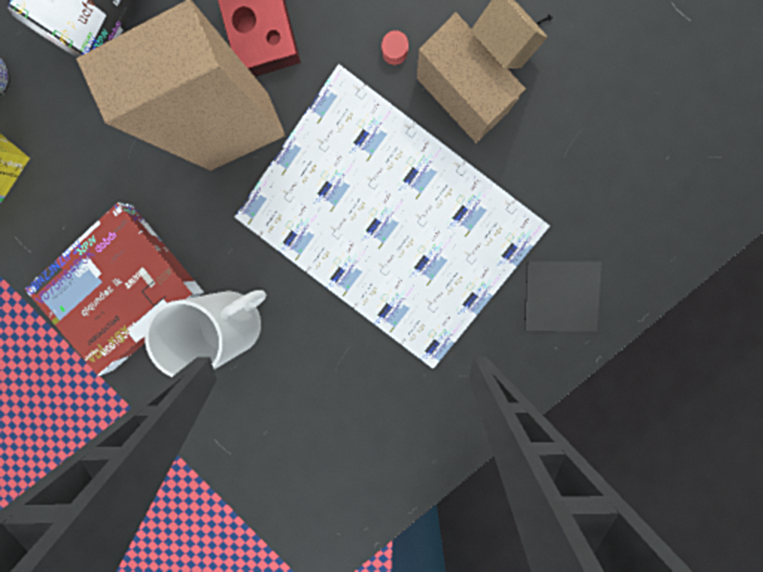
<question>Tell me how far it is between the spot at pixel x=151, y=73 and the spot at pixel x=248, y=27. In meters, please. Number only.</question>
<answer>0.178</answer>
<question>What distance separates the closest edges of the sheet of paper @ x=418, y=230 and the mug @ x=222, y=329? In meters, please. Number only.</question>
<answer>0.050</answer>
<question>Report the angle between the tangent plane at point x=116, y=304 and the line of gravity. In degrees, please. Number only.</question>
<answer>90</answer>
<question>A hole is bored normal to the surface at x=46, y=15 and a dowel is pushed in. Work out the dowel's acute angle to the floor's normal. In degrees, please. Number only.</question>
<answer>31</answer>
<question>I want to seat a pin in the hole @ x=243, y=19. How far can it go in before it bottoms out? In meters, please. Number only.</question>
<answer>0.013</answer>
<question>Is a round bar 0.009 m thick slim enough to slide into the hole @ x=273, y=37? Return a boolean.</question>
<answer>True</answer>
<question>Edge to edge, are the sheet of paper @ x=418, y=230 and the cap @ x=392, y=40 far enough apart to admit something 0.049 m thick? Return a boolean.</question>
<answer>False</answer>
